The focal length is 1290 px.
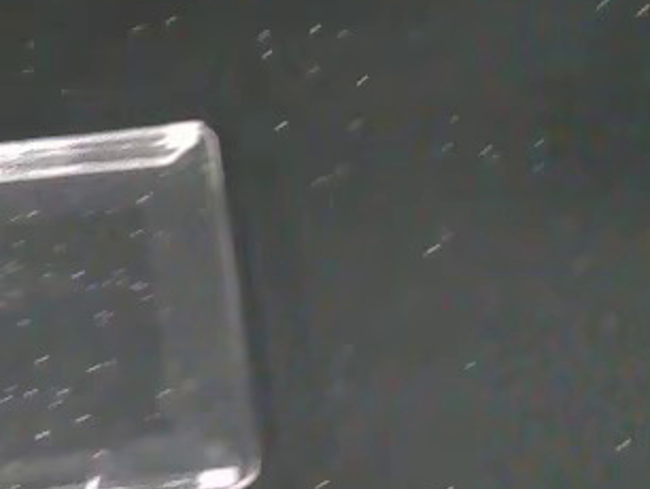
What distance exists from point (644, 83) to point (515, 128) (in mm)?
37

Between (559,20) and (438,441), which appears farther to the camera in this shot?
(559,20)

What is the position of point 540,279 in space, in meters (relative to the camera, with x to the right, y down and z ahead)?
(0.050, 0.008, 0.308)

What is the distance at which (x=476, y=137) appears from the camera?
1.083ft

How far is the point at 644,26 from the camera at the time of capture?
13.81 inches

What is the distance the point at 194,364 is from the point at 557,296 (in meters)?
0.085

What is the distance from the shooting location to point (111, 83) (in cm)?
33.6

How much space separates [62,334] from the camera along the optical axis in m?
0.294

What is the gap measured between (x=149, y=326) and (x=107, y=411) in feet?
0.073

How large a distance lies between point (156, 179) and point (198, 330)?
0.145 ft

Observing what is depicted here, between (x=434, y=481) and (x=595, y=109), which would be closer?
(x=434, y=481)

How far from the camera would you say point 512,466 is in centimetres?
28.4

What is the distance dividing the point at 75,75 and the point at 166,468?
0.114m

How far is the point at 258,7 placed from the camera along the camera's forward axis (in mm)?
352

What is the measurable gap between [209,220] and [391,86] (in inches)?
2.48

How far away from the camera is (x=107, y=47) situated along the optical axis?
343mm

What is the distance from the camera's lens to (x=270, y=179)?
1.052 ft

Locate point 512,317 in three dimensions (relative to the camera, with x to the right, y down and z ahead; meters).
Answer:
(0.042, 0.016, 0.303)

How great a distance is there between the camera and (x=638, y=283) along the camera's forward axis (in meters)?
0.308

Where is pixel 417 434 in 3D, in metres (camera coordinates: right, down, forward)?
(0.020, 0.041, 0.287)

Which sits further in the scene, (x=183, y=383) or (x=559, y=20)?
(x=559, y=20)
